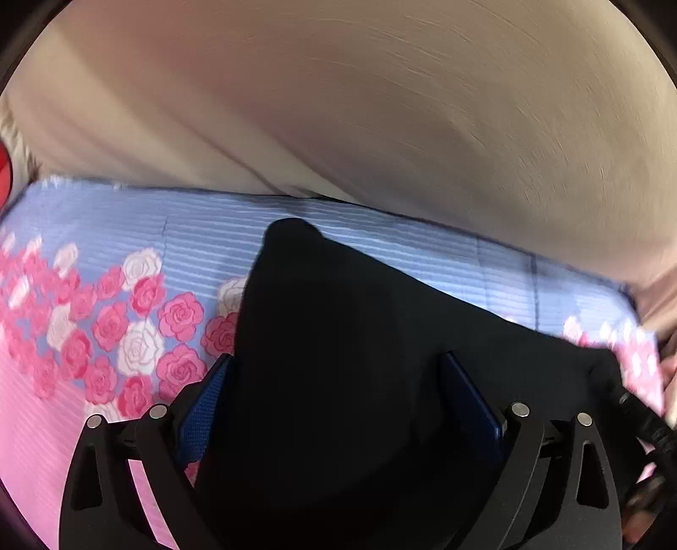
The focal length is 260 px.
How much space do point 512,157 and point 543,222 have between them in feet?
0.229

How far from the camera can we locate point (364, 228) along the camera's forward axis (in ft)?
0.679

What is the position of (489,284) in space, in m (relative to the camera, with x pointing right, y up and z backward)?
(0.130, -0.001, -0.200)

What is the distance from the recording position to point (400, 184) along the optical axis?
0.148 meters

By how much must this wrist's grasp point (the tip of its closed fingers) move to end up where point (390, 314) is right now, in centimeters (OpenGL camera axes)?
(2.8, 1.8, -0.7)

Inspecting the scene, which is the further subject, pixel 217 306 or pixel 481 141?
pixel 217 306

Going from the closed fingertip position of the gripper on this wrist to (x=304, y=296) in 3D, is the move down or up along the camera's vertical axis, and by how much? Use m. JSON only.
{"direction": "up", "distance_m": 0.028}

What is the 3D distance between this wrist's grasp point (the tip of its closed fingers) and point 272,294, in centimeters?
4.8

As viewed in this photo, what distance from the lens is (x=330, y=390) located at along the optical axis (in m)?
0.110

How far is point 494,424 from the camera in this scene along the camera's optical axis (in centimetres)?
6.1

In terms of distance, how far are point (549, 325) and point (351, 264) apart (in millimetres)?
204

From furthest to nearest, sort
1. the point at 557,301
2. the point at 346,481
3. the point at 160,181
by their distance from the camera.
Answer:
1. the point at 557,301
2. the point at 160,181
3. the point at 346,481

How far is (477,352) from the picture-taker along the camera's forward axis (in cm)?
13.2

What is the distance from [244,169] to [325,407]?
162mm

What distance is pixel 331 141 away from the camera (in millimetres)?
125

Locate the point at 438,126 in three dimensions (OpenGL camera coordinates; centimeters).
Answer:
(4.4, 7.0, -9.6)

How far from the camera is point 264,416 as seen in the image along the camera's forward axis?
10.0 cm

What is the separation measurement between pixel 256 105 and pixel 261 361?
130 mm

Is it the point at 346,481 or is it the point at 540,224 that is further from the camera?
the point at 540,224

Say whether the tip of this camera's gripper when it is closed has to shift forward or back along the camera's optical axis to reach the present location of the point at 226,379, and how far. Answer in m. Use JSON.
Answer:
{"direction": "back", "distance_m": 0.030}

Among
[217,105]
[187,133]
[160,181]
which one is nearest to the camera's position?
[217,105]

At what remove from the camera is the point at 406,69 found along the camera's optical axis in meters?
0.072

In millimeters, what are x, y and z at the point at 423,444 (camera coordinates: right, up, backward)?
(37, -71, -96)

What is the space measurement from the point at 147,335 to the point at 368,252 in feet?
0.543

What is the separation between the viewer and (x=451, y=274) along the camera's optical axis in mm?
198

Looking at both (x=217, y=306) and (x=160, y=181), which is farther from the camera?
(x=160, y=181)

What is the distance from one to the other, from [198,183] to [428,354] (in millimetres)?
213
